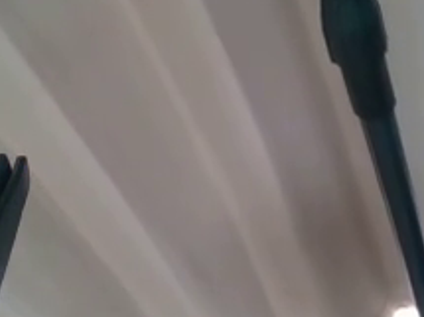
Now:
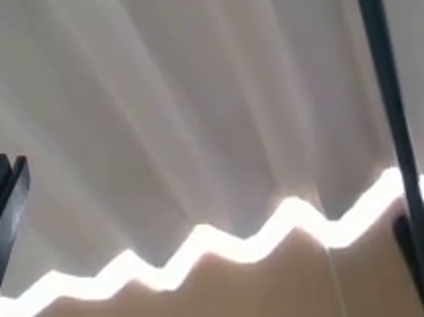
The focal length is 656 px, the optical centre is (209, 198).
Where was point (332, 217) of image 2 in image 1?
out of view
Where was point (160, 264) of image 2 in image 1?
out of view
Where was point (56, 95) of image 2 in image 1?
[37, 261]
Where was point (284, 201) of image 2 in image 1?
out of view
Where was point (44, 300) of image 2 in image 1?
out of view
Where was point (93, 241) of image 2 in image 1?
out of view
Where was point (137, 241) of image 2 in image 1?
out of view
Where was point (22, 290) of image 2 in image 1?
out of view
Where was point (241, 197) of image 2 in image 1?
out of view
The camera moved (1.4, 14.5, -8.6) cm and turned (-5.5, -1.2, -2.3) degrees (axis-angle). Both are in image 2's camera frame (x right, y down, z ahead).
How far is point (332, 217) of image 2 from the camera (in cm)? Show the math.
Match in image 1: out of view, so can't triangulate
Estimated depth ≈ 120.7 cm
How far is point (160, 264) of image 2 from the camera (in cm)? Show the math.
Match in image 1: out of view, so can't triangulate
Estimated depth ≈ 130.1 cm
